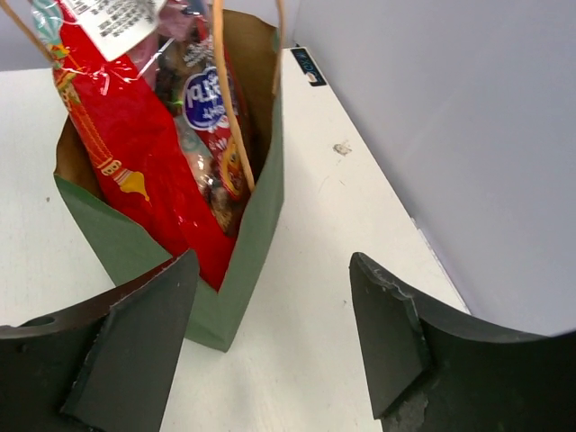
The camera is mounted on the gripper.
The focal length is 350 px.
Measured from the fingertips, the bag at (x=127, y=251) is 0.119 metres away.
